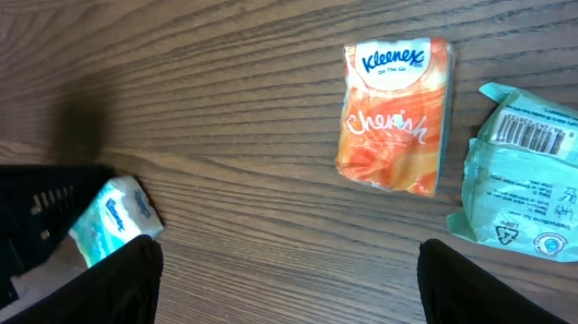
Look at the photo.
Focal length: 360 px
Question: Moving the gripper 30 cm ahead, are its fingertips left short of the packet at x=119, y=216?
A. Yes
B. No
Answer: B. No

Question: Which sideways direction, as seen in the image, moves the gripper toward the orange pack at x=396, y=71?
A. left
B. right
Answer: B. right

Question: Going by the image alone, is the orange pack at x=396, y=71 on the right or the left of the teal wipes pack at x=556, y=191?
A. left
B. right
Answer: A. left

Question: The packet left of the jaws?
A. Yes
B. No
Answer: A. Yes

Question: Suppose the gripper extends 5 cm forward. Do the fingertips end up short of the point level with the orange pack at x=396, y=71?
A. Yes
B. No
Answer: A. Yes

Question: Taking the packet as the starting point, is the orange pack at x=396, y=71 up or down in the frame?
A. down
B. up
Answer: B. up

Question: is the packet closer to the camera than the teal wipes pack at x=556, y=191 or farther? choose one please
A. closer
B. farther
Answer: B. farther

